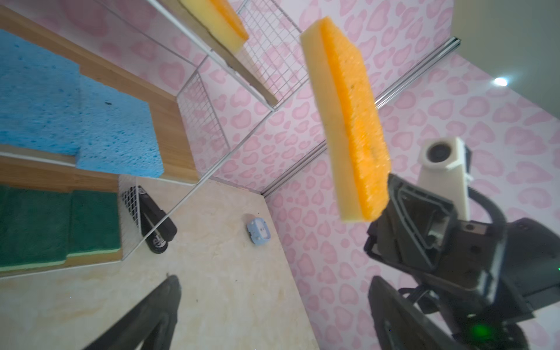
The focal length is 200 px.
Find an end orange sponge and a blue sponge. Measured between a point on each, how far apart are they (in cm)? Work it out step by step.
End orange sponge: pixel (360, 162), depth ≈ 11.7 cm
Blue sponge: pixel (41, 111), depth ≈ 17.1 cm
Offset across the image ≈ 25.9 cm
Depth offset = 17.1 - 11.7 = 5.4 cm
Straight-line distance = sqrt(offset across the image^2 + depth offset^2) = sqrt(25.9^2 + 5.4^2) = 26.5 cm
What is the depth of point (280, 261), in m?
0.789
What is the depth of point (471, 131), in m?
0.640
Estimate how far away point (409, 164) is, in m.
0.718
